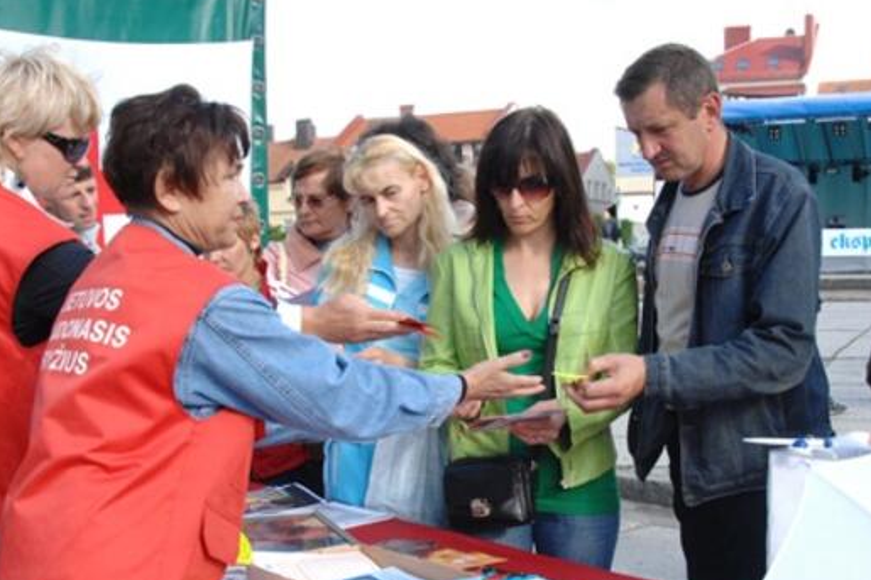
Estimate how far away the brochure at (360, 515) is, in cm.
286.6
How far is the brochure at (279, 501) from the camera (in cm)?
287.7
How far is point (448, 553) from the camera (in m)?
2.441
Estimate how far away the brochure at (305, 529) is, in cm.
247.3
